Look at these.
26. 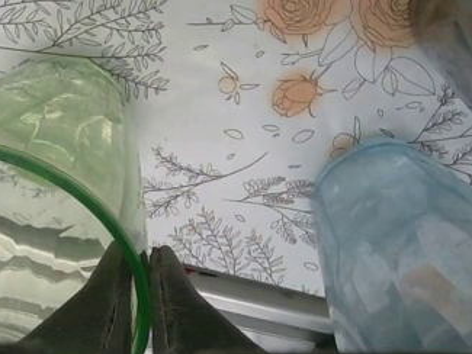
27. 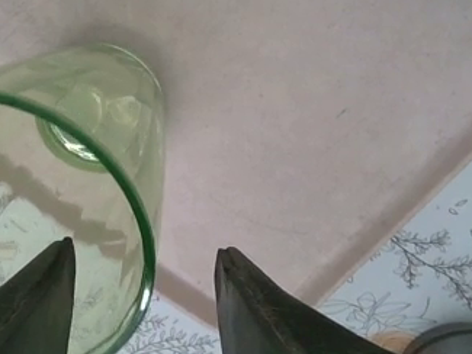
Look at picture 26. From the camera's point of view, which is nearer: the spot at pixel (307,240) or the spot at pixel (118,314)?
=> the spot at pixel (118,314)
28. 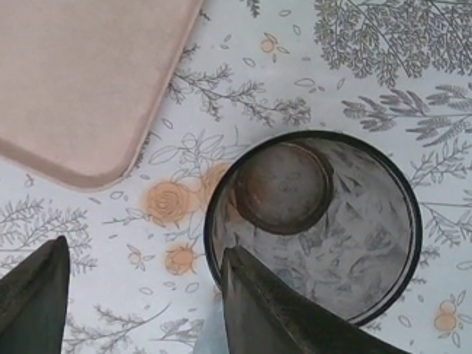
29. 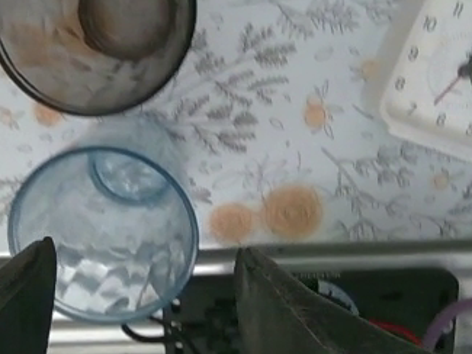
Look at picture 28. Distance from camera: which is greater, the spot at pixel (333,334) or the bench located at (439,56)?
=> the bench located at (439,56)
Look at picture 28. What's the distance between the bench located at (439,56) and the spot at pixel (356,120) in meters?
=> 0.060 m
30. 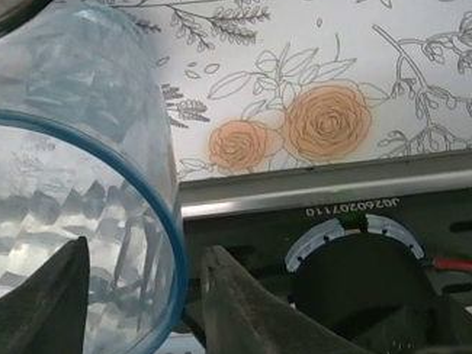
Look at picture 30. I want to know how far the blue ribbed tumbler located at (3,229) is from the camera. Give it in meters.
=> 0.173 m
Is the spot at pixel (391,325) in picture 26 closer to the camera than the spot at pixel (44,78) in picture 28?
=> yes
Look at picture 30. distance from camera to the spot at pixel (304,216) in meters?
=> 0.288 m
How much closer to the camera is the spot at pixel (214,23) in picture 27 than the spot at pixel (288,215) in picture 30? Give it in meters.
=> 0.040 m
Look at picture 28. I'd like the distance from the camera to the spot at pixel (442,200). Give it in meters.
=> 0.368 m
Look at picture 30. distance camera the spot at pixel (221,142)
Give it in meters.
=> 0.269 m
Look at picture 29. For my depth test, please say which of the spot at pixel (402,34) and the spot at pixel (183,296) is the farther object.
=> the spot at pixel (183,296)
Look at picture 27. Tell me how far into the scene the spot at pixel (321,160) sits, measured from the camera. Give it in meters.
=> 0.274 m
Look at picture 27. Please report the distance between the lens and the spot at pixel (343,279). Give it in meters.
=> 0.295 m
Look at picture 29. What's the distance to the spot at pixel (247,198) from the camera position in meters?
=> 0.386 m
